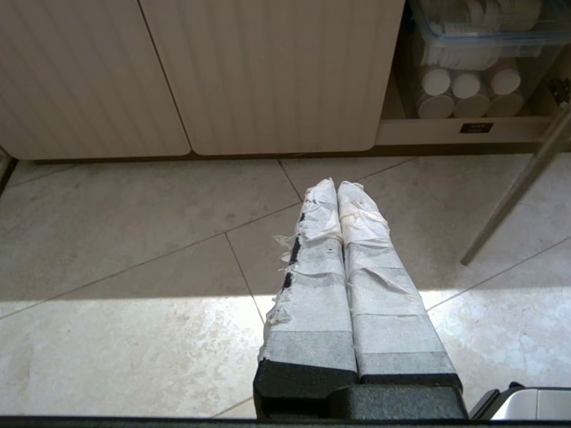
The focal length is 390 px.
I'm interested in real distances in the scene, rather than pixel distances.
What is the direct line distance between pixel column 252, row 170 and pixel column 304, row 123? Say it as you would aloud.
twenty centimetres
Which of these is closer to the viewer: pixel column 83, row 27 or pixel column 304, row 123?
pixel column 83, row 27
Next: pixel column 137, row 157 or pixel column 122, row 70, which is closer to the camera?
pixel column 122, row 70
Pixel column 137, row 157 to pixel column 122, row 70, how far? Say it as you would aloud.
thirty-one centimetres
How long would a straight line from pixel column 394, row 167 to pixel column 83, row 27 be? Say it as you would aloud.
seventy-one centimetres
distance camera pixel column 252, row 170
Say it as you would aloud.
ninety-eight centimetres
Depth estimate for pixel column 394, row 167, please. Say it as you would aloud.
ninety-six centimetres
